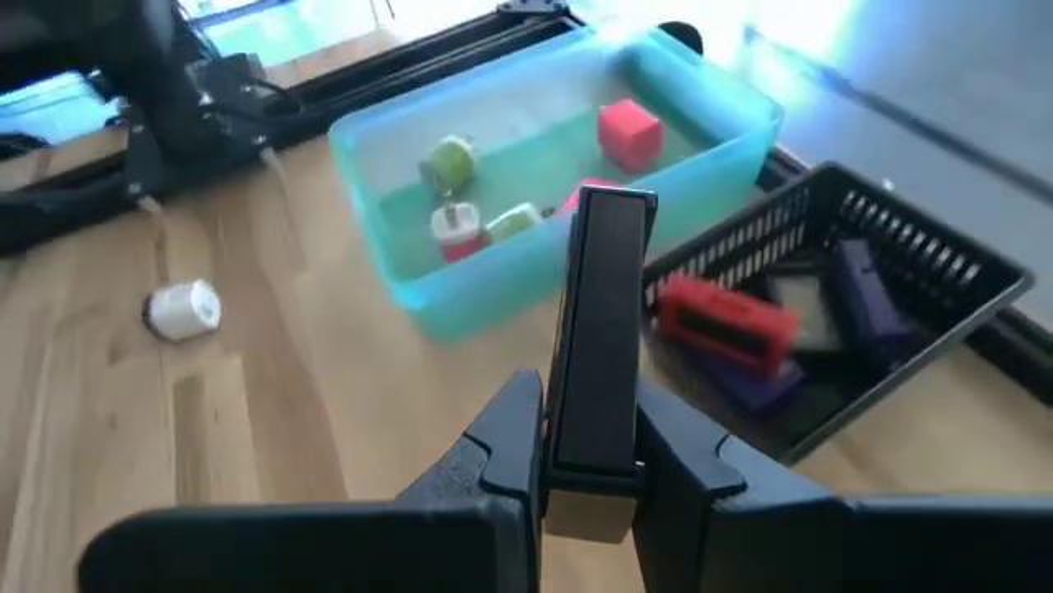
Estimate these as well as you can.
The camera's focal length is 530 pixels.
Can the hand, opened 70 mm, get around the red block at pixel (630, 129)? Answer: yep
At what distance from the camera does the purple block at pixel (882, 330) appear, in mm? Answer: Estimated at 247 mm.
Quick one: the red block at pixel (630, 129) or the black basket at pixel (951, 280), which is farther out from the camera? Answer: Farther: the red block
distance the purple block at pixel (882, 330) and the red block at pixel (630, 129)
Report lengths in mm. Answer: It comes to 210 mm.
